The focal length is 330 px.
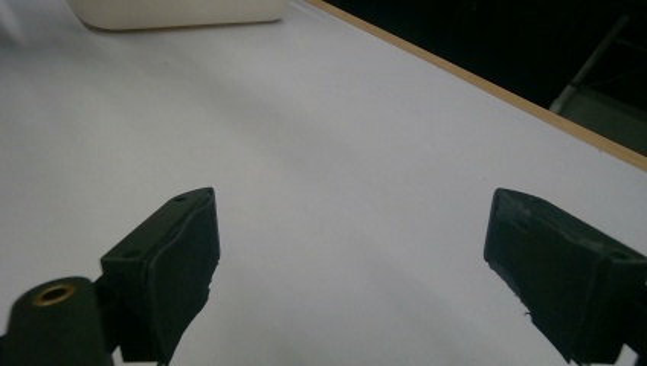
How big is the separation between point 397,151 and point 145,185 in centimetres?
18.2

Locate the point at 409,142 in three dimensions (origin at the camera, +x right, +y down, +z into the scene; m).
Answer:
(0.074, -0.034, 0.282)

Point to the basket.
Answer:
(174,14)

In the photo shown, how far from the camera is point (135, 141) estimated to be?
0.221 m

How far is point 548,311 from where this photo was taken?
2.88 inches

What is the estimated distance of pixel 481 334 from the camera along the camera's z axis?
164 millimetres

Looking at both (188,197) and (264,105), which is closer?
(188,197)

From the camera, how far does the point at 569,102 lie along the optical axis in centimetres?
141.0

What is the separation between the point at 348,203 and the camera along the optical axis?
215 millimetres

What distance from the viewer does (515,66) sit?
149.8cm

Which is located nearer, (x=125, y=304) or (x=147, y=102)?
(x=125, y=304)

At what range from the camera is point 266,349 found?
0.462 feet

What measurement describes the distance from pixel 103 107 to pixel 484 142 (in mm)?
318

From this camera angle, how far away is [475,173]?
26.7 cm

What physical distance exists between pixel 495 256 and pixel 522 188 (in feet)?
0.681

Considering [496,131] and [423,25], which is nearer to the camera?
[496,131]

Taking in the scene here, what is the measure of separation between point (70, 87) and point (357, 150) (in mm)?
225

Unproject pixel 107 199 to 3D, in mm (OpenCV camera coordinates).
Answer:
(-119, 9, 182)
